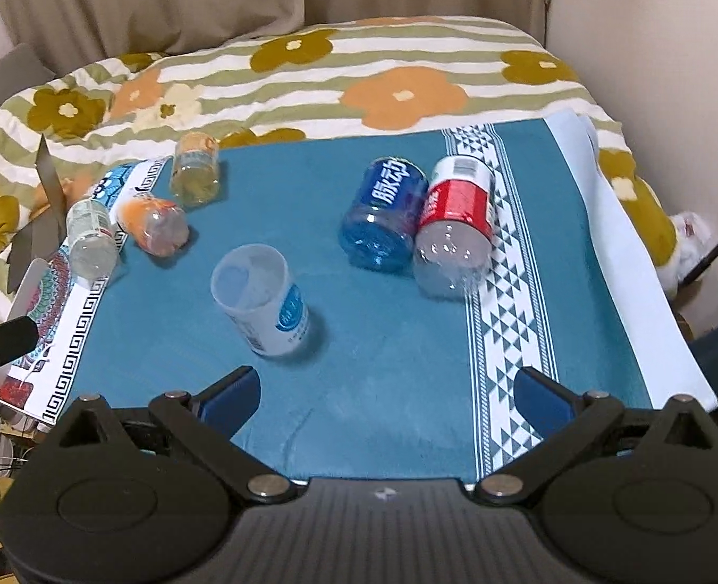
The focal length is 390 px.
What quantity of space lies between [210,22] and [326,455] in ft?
5.174

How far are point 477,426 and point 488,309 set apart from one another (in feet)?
0.335

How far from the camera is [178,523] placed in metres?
0.046

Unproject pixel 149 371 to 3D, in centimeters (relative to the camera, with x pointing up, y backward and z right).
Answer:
(-7.6, -33.2, -19.8)

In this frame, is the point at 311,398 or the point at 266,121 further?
the point at 266,121

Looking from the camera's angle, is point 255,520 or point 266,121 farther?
point 266,121

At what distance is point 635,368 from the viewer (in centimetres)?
23.8

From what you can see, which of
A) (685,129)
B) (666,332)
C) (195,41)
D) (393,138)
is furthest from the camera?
(195,41)

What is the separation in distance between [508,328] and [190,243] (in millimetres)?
337

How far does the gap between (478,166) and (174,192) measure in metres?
0.332

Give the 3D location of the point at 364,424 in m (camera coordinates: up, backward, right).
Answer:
(-0.099, -0.286, 0.004)

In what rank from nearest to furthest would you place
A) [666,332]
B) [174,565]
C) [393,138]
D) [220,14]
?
[174,565]
[666,332]
[393,138]
[220,14]

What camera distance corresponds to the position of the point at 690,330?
66.7 cm

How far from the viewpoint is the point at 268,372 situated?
31.9 centimetres

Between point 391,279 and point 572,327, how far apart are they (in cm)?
16.5

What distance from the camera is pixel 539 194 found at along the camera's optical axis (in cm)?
38.6

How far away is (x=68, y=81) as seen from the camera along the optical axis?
1046 millimetres

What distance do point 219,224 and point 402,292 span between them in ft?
0.731

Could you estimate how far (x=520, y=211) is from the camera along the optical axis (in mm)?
376

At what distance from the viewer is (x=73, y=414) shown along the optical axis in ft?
0.238

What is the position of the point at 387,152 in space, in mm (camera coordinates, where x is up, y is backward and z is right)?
(166, -453, 33)

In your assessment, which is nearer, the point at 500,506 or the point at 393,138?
the point at 500,506

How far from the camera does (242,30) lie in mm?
1230
